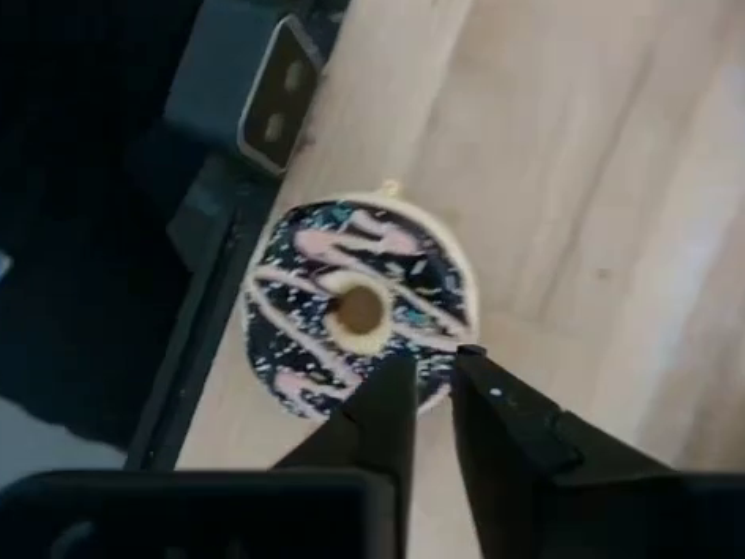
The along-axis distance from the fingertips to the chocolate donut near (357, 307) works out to 0.061 m.
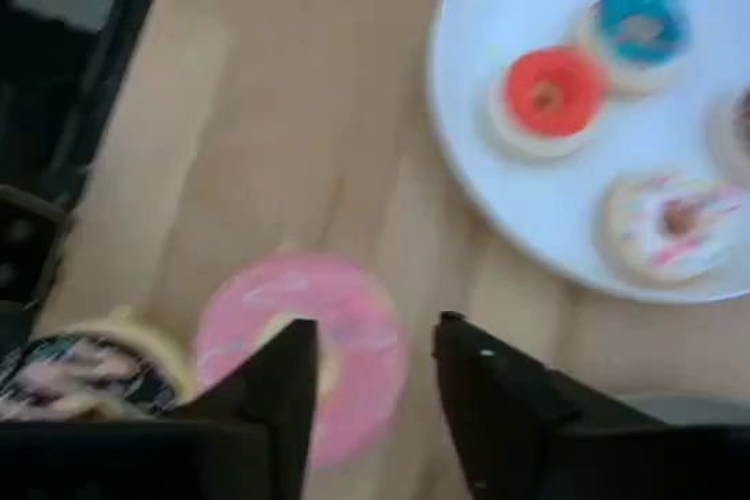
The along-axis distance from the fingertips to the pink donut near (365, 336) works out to 0.051 m.
